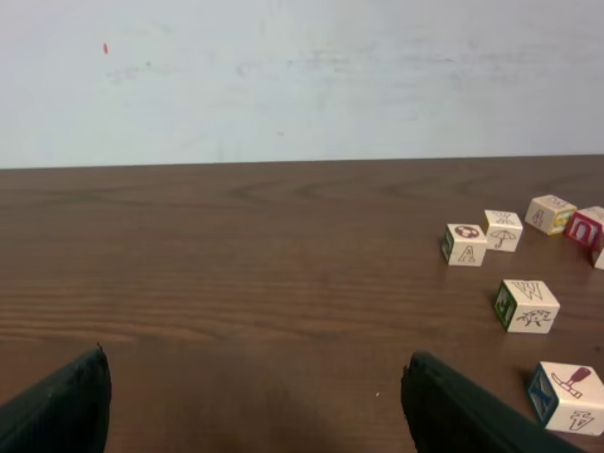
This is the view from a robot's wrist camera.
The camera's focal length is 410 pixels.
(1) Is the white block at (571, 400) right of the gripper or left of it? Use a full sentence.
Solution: With respect to the fingers, the white block at (571, 400) is located on the right.
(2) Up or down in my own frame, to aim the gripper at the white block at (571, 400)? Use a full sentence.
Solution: In gripper coordinates, pointing straight at the white block at (571, 400) requires the gripper to move down.
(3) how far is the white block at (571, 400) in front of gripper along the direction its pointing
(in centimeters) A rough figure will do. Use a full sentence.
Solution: The approach depth from the fingertips to the white block at (571, 400) is about 10 cm.
